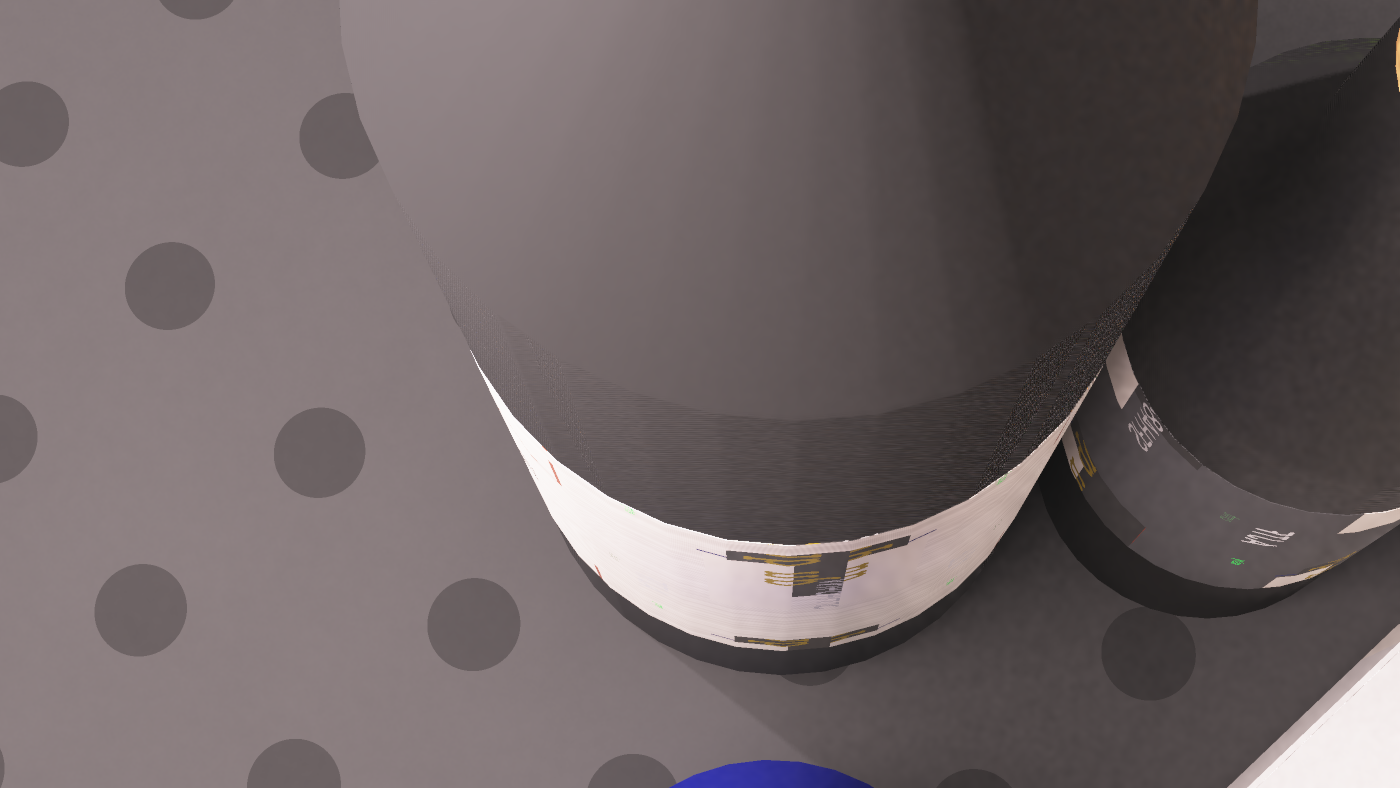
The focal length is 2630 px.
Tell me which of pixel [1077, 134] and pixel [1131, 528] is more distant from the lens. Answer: Pixel [1131, 528]
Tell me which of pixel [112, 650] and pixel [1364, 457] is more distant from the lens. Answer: Pixel [112, 650]
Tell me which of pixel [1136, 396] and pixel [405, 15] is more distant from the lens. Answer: Pixel [1136, 396]
